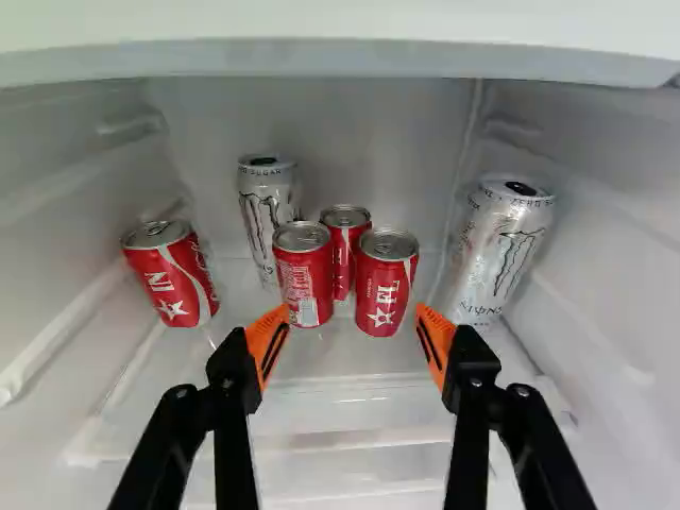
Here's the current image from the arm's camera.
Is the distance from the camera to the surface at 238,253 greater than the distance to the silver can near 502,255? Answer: yes
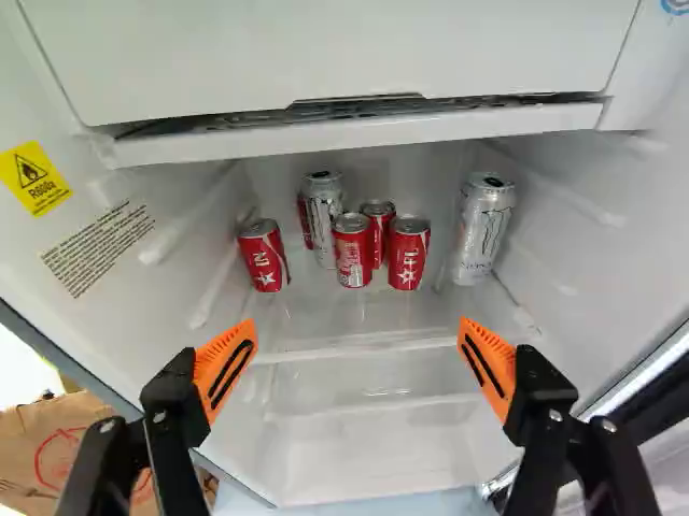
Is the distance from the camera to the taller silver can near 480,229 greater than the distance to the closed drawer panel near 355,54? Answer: yes
